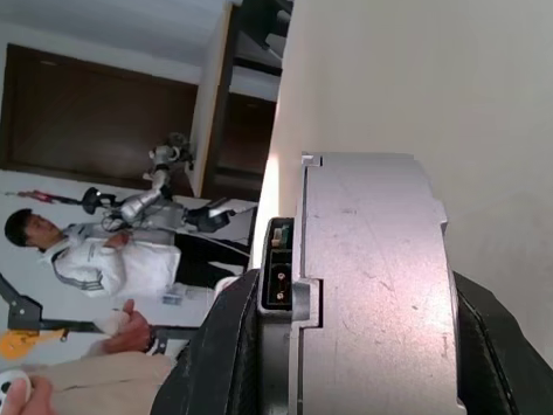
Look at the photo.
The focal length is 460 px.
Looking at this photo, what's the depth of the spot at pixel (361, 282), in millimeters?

Approx. 74 millimeters

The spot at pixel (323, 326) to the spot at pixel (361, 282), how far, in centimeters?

Approx. 1.0 centimeters

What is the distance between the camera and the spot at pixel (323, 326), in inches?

Approx. 2.8 inches

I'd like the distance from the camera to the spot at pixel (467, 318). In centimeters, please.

Approx. 7.9 centimeters

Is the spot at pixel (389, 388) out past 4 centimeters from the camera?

Yep

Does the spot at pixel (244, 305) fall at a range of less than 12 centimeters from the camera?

Yep

